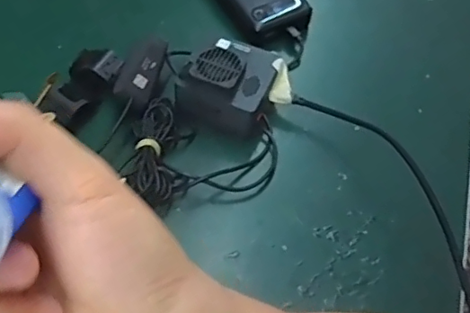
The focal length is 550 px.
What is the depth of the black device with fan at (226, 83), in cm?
49.9
